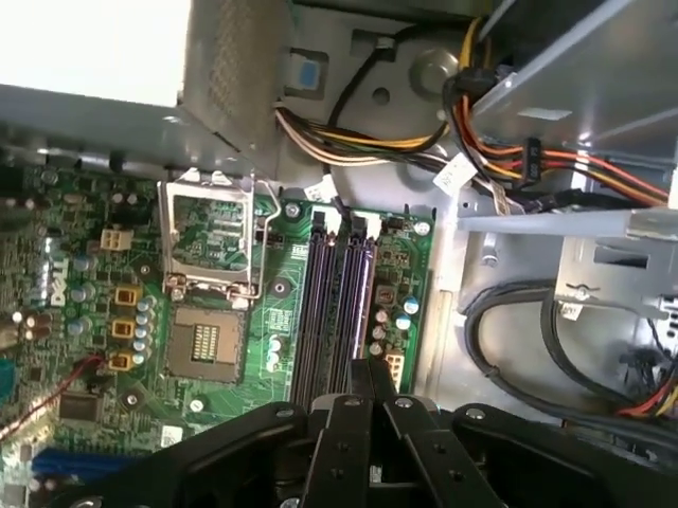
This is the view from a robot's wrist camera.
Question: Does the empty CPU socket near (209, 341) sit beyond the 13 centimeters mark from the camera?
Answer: yep

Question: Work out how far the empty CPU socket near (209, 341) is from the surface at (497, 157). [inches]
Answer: around 7.2 inches

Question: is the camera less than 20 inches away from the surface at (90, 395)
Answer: yep

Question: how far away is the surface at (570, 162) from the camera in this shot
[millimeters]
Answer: around 219 millimeters

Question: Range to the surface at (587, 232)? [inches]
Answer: around 4.5 inches

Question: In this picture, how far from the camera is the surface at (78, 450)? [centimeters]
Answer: around 23.9 centimeters

